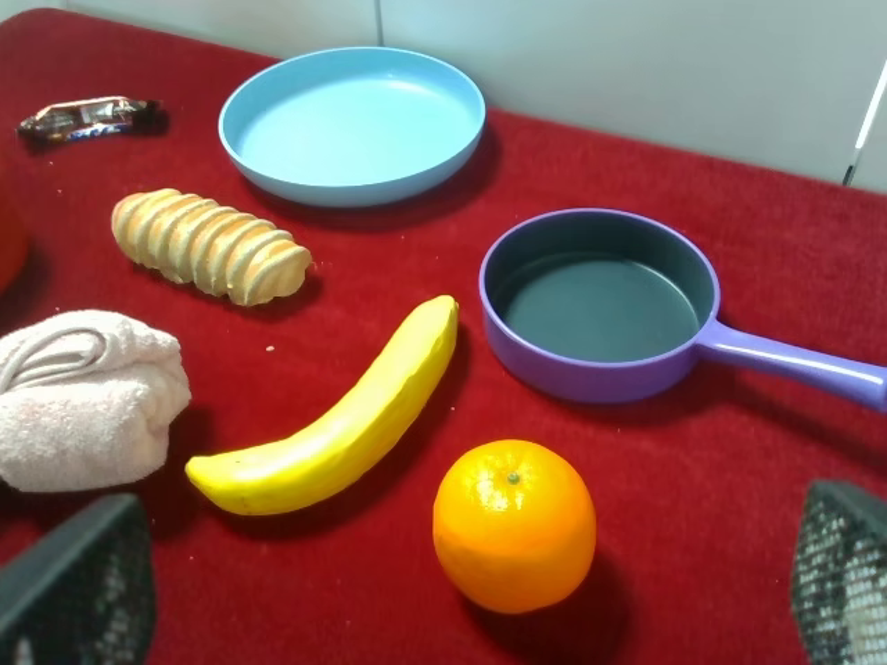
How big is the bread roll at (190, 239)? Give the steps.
Actual span ≈ 14.1 cm
Endpoints: (112, 212), (302, 279)
Span in the image = sqrt((302 - 112)^2 + (279 - 212)^2) = 201 px
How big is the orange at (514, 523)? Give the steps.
Actual span ≈ 7.7 cm
Endpoints: (514, 439), (514, 613)
Span in the image = 613 - 439 = 174 px
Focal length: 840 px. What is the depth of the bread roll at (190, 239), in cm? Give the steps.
Depth = focal length * actual span / span in the image = 840 * 14.1 / 201 = 58.9 cm
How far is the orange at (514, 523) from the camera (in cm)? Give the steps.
Depth = focal length * actual span / span in the image = 840 * 7.7 / 174 = 37.2 cm
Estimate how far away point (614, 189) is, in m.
0.642
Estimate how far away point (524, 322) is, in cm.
53.8
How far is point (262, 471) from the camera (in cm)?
42.8
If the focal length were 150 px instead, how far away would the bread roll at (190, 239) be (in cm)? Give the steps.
Depth = focal length * actual span / span in the image = 150 * 14.1 / 201 = 10.5 cm
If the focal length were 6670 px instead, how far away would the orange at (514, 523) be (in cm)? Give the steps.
Depth = focal length * actual span / span in the image = 6670 * 7.7 / 174 = 295.2 cm
